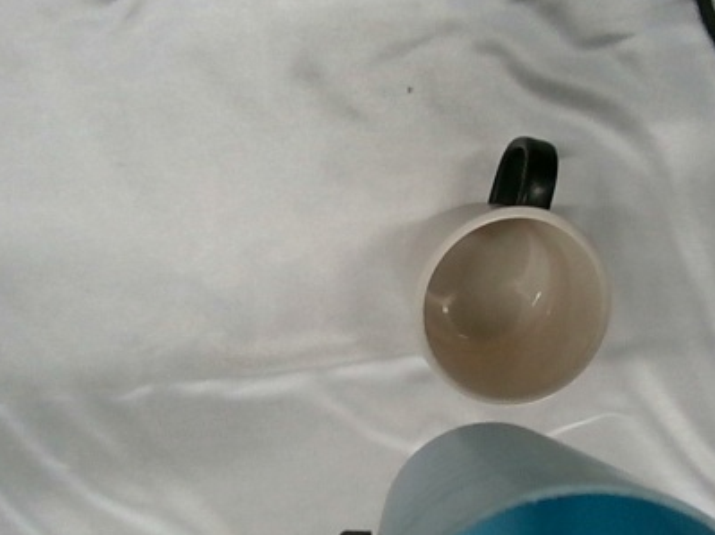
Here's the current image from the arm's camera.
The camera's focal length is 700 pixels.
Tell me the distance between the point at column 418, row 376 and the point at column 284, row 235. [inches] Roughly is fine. 5
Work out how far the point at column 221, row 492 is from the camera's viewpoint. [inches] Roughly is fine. 17
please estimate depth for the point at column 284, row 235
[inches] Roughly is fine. 16
